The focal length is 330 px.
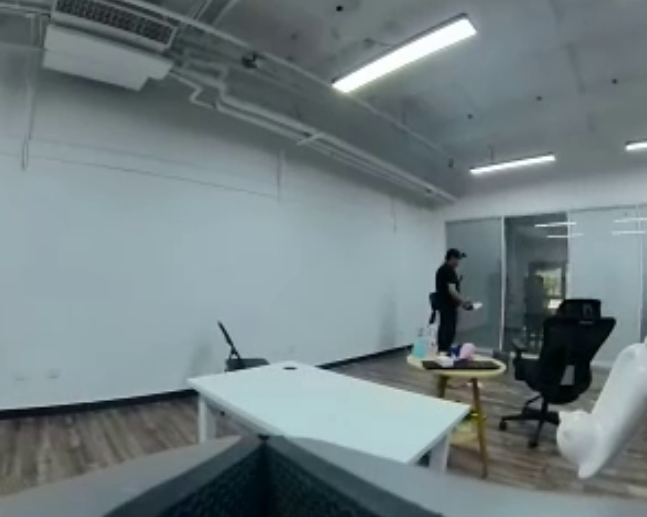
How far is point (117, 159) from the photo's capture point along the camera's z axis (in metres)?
2.536

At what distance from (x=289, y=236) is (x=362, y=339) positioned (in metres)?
1.961

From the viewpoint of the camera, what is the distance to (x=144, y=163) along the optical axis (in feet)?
8.916

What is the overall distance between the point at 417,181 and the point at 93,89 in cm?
433.6

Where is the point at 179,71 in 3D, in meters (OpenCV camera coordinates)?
(-1.141, -1.578, 2.397)

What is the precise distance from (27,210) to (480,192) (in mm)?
6552

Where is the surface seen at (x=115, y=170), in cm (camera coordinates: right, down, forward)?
(-179.4, -80.1, 252.2)

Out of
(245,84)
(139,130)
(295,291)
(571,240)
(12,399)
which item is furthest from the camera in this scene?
(571,240)

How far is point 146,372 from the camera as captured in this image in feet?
8.612

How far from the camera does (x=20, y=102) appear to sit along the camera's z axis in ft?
6.257

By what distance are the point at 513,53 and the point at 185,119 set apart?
146.00 inches

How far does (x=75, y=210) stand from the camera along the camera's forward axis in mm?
2268

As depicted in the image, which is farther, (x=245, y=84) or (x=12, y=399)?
(x=245, y=84)

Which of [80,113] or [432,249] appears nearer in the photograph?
[80,113]

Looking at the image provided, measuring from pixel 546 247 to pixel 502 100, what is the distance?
240.4 centimetres

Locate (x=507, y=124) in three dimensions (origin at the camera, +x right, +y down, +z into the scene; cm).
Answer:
(298.3, -213.4, 499.9)

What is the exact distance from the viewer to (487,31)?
9.975 feet

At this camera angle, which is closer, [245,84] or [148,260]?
[148,260]

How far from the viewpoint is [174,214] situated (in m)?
2.922

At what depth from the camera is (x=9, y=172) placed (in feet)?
6.148

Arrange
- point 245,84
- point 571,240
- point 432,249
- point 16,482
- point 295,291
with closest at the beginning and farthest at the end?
point 16,482
point 245,84
point 295,291
point 571,240
point 432,249

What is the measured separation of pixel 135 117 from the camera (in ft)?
8.716

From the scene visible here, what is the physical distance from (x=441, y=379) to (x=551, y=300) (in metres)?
4.277
